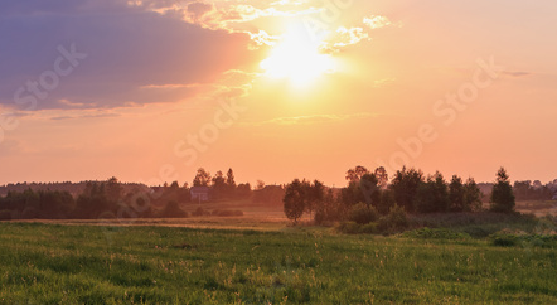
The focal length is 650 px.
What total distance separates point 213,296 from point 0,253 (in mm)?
9616

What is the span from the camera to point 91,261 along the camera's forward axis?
1784 cm

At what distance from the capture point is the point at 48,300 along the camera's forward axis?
35.4ft

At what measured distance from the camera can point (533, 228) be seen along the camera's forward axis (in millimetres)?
62063

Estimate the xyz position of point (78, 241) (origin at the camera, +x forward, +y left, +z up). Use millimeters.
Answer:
(27412, 8209, -3603)

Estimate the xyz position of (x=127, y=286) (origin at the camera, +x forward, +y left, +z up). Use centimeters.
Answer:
(1353, 304, -268)

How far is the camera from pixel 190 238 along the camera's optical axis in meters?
31.4

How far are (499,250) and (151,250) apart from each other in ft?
46.3

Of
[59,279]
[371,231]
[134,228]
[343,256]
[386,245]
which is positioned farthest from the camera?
[371,231]

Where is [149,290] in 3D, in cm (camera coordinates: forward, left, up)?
(1262, 243, -257)

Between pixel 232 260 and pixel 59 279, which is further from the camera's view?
pixel 232 260

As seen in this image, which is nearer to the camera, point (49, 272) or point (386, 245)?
point (49, 272)

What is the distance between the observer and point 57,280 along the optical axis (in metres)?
13.6

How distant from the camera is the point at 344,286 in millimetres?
14988

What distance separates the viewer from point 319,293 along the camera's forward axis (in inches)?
534

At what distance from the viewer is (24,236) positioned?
95.0 ft

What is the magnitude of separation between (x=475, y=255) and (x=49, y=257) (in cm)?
1476

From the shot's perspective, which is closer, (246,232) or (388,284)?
(388,284)

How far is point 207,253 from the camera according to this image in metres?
23.2

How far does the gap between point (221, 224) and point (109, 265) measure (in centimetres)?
5960

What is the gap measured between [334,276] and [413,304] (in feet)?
14.6

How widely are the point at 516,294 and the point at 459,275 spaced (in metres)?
3.30

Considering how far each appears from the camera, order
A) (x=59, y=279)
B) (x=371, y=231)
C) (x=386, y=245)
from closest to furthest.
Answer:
(x=59, y=279) → (x=386, y=245) → (x=371, y=231)
